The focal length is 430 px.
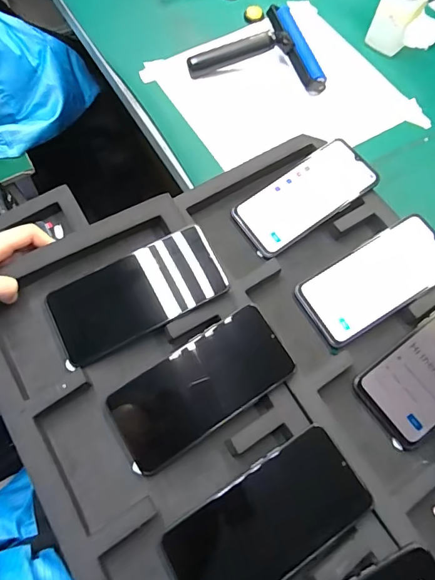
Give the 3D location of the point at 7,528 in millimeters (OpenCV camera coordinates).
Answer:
(-202, 223, 438)

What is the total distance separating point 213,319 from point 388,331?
180 mm

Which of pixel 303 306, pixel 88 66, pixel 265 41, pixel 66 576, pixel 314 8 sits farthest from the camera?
pixel 88 66

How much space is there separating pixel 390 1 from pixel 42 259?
0.572 meters

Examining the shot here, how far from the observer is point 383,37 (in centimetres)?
59.0

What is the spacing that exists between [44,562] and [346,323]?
0.331m

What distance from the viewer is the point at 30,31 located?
2.441ft

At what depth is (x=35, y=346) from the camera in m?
0.399

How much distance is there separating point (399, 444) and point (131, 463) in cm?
24.5

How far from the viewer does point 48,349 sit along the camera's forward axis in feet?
1.309

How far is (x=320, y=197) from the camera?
48.3 cm

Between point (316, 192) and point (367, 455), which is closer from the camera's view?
point (367, 455)

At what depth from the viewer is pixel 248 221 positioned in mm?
484

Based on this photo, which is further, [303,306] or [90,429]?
[303,306]

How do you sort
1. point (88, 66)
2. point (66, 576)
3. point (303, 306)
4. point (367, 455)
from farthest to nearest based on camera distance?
point (88, 66) → point (303, 306) → point (367, 455) → point (66, 576)

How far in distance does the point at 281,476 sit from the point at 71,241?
0.580 meters

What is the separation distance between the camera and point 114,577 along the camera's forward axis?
35.4cm

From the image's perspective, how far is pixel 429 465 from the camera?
40.2 cm

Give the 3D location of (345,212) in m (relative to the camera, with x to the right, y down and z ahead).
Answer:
(0.145, -0.092, 0.480)

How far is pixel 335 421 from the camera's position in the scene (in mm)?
407

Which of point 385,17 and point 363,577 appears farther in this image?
point 385,17

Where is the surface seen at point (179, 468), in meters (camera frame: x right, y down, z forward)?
(-0.033, 0.151, 0.393)

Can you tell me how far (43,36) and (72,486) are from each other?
0.777 meters
